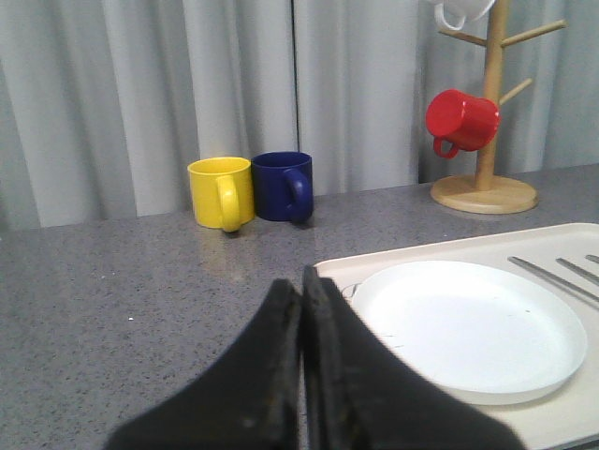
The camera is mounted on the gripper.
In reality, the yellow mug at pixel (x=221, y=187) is 8.4cm wide.
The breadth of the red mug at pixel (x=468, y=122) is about 9.4cm.
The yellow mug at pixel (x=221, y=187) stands 7.9cm high.
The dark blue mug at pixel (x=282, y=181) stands 8.0cm high.
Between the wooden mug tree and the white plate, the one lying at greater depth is the wooden mug tree.
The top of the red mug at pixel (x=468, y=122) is 15.8cm above the table.
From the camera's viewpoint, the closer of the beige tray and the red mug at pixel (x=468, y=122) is the beige tray.
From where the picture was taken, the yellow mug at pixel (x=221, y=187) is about 59.6cm away.
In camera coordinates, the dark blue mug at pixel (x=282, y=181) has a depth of 62.3cm.
